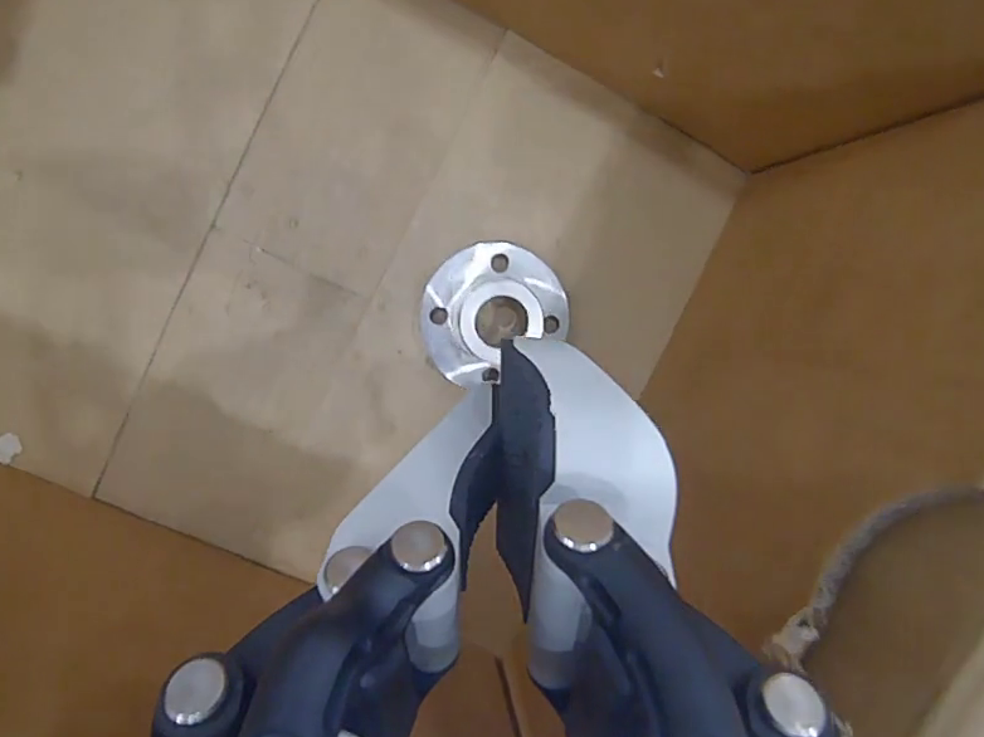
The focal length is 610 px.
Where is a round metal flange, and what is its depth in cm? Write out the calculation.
Location: (488, 297)
Edges: (425, 348), (552, 270)
Apparent span = √((552 - 425)² + (348 - 270)²) = 149 px
True span ≈ 5.5 cm
Depth = focal length · true span / apparent span = 610 · 5.5 / 149 = 22.5 cm
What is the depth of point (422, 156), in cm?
21.8
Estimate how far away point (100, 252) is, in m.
0.21
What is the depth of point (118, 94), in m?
0.20
